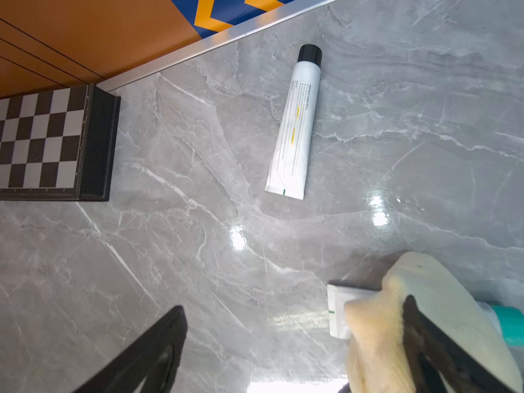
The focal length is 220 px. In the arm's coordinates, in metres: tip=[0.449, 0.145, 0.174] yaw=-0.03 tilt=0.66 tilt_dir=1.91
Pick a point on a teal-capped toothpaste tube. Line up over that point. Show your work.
Teal-capped toothpaste tube: at (512, 323)
Where the gripper would land: (332, 262)
Gap right in the image ~ 0.147 m
Gap up in the image ~ -0.035 m
Image right, in the arm's axes = (cos(yaw), sin(yaw)) = (cos(-0.03), sin(-0.03)) = (1.000, -0.030)
Image up, in the arm's axes = (-sin(yaw), cos(yaw)) = (0.030, 1.000)
Move = gap right * image right + gap up * image up = 0.147 * (1.000, -0.030) + (-0.035) * (0.030, 1.000) = (0.146, -0.039) m
New position = tip + move = (0.449, 0.145) + (0.146, -0.039) = (0.595, 0.106) m
Distance to move = sqrt(0.146**2 + (-0.039)**2) = 0.151 m
Lined up before moving (within 0.02 m)? 0.151 >= 0.02, so no
